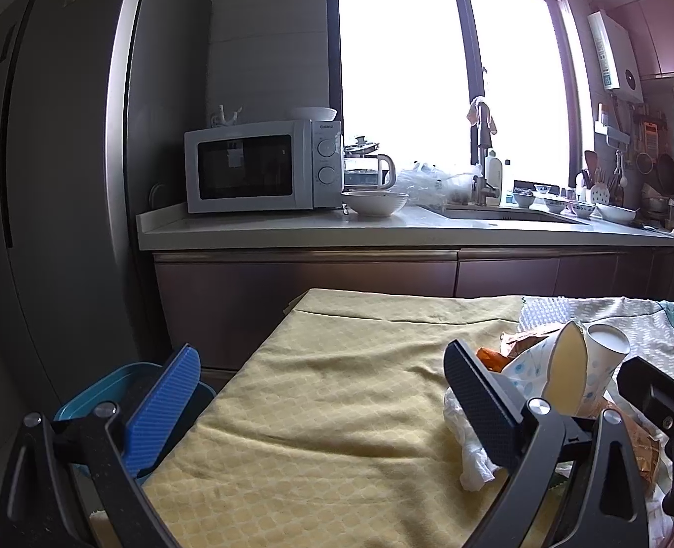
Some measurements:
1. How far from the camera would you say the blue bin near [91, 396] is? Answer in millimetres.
Looks like 289 mm.
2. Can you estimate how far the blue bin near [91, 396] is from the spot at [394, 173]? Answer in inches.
Straight line: 42.9 in.
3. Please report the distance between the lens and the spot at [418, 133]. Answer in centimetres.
The camera is 121.8 cm from the spot at [418, 133].
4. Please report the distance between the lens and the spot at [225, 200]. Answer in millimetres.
Its depth is about 798 mm.
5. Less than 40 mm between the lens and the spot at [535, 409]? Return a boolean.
false
